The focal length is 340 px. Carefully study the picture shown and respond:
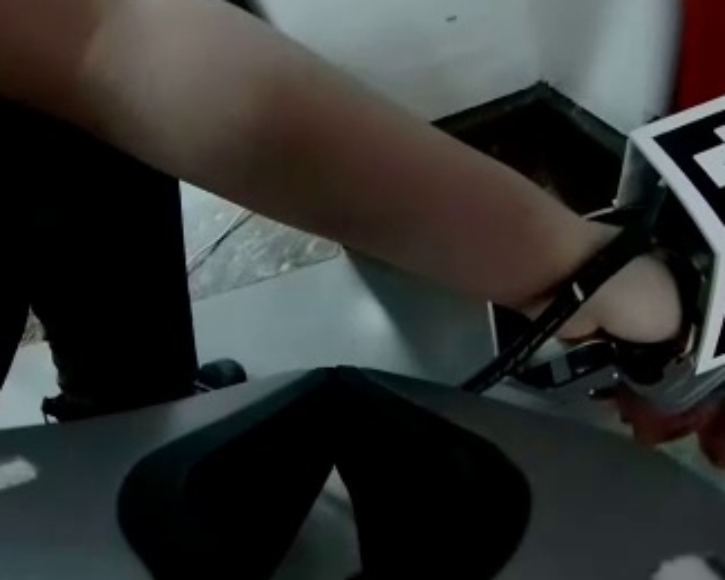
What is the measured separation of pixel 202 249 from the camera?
73.4cm

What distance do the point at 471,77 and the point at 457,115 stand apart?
0.176 feet

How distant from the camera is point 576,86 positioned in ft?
0.997

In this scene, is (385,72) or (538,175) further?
(538,175)

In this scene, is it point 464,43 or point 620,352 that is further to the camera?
point 464,43

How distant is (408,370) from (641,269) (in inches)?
12.19

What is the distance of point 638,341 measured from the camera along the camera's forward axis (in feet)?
0.446

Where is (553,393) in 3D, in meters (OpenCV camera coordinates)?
(0.107, 0.062, 0.183)

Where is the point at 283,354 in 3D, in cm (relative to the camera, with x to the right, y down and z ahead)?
(-11.2, 9.5, 48.7)

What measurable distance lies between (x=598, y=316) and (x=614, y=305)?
0.033ft

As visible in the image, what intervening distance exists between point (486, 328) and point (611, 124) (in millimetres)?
262

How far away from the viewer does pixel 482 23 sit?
0.310 metres

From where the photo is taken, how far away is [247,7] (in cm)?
27.2

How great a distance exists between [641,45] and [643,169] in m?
0.192

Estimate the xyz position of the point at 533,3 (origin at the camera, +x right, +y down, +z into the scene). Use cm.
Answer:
(21.2, -31.9, 28.1)

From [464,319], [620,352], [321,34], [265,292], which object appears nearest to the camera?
[620,352]

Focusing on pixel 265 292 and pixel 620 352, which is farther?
pixel 265 292

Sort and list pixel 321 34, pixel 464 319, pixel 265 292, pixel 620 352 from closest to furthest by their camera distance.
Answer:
pixel 620 352
pixel 321 34
pixel 464 319
pixel 265 292

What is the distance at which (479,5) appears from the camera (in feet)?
0.961

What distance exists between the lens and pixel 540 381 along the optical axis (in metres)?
0.178

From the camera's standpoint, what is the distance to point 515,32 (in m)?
0.318

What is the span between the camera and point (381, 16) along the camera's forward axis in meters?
0.302

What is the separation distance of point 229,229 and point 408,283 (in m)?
0.475
